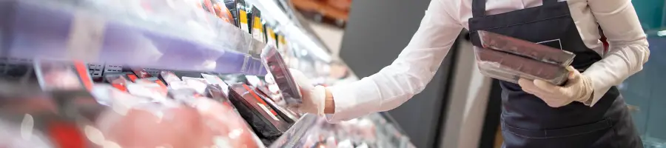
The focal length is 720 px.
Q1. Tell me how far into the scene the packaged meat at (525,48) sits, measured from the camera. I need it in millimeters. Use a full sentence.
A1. The range from the camera to the packaged meat at (525,48) is 1538 mm.

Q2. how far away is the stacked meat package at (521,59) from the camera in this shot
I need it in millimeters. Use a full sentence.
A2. Along the camera's viewing axis, the stacked meat package at (521,59) is 1575 mm out.

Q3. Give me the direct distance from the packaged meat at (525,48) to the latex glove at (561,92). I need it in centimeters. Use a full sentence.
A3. The segment joining the packaged meat at (525,48) and the latex glove at (561,92) has a length of 18.5 cm.

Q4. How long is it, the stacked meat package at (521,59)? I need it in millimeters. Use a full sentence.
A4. The estimate for the length of the stacked meat package at (521,59) is 212 mm.

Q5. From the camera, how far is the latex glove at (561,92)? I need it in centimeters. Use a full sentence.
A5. Measured from the camera, the latex glove at (561,92) is 164.8 cm away.

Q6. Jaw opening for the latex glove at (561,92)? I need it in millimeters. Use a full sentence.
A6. Measured across, the latex glove at (561,92) comes to 93 mm.

